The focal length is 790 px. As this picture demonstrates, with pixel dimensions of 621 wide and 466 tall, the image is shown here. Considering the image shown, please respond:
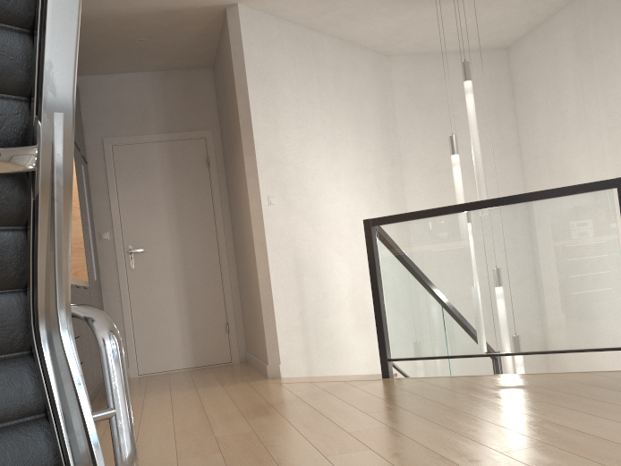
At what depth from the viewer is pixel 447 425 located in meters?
3.25

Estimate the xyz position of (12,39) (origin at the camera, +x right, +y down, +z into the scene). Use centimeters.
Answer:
(-25, -16, 68)

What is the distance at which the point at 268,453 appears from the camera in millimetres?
3123

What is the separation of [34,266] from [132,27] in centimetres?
560

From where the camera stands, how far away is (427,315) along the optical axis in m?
4.77

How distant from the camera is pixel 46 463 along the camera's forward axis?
2.35 feet

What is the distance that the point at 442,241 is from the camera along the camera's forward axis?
15.4ft

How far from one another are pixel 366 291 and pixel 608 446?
164 inches

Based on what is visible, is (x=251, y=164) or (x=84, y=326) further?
(x=251, y=164)

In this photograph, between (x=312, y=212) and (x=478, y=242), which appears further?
(x=312, y=212)

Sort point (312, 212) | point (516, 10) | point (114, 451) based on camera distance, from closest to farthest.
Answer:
point (114, 451), point (312, 212), point (516, 10)

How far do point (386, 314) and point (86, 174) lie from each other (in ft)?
10.3

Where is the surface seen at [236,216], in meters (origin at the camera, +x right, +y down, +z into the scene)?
(-0.62, -0.13, 6.70)

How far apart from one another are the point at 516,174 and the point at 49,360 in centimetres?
743

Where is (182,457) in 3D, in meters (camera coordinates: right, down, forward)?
(-0.53, 0.93, 3.24)

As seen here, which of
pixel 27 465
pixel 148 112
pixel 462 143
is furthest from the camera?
pixel 462 143

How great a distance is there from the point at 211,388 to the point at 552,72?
4.09m

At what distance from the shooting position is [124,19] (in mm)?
5810

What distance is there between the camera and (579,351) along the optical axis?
168 inches

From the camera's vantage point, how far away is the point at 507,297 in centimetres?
449

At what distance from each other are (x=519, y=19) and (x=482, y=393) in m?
4.13

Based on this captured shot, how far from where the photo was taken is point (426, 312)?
4773mm

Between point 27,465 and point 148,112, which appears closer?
point 27,465
